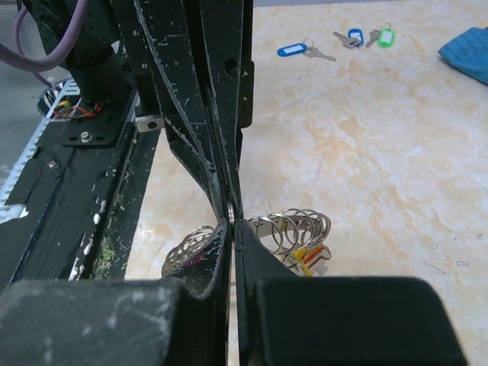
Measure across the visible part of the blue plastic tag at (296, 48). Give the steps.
Actual span ≈ 4.7 cm
Endpoints: (278, 53), (306, 46)
Span in pixels = √((306 - 278)² + (53 - 46)²) = 29 px
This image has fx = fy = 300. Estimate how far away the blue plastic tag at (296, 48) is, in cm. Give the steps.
Distance from the camera = focal length · actual span / span in pixels = 300 · 4.7 / 29 = 48.6 cm
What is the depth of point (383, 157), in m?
0.341
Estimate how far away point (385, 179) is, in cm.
32.3
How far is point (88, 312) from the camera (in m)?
0.037
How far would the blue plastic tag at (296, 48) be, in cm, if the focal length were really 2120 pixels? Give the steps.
Distance from the camera = focal length · actual span / span in pixels = 2120 · 4.7 / 29 = 343.6 cm
